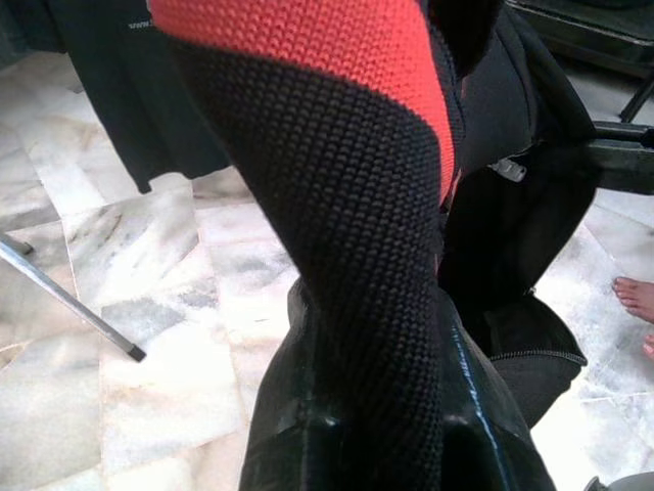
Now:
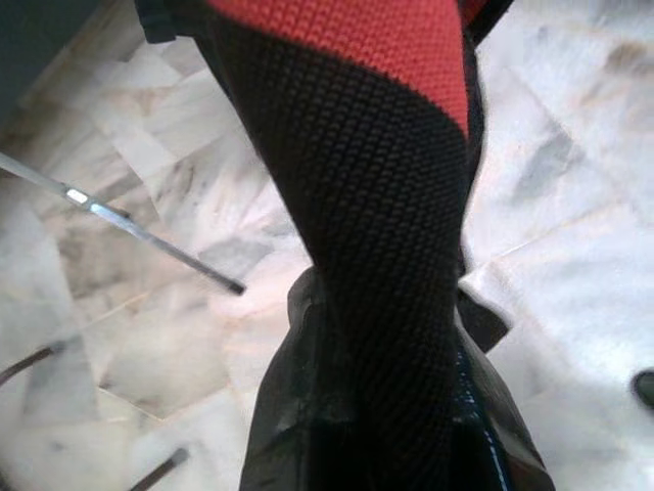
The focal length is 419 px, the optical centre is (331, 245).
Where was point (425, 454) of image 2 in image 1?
on the gripper
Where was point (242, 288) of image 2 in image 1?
[143, 355]
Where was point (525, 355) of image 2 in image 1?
hidden
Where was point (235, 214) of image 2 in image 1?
[154, 274]
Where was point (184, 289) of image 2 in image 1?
[75, 345]
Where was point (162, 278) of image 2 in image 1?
[53, 328]
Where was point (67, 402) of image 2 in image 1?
out of view
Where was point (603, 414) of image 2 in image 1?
out of view
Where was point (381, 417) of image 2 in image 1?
on the gripper
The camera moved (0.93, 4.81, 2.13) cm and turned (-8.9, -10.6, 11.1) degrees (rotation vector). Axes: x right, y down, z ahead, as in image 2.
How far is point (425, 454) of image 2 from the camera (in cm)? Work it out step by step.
In image 1: it moves with the camera, so can't triangulate
Depth ≈ 5.7 cm
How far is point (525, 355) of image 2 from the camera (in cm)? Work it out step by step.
In image 1: hidden, so can't triangulate
Depth ≈ 72.7 cm
